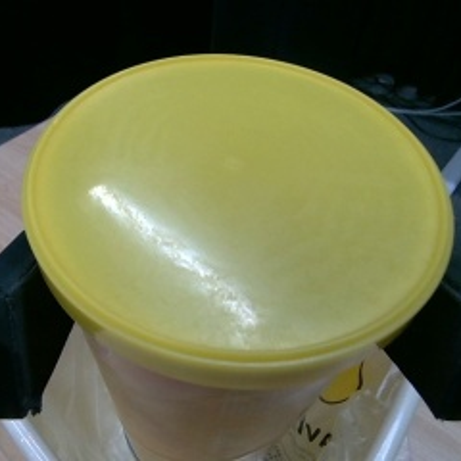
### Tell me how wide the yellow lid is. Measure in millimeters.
70 millimetres.

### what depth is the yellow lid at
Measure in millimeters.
69 millimetres.

